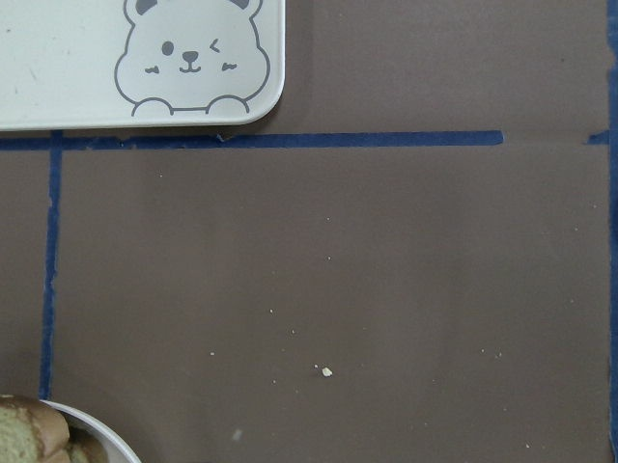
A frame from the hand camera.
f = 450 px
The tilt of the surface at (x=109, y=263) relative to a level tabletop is 0°.
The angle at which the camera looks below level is 83°.
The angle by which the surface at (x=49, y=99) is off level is 1°.
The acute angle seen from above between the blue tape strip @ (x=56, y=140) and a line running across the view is 89°.
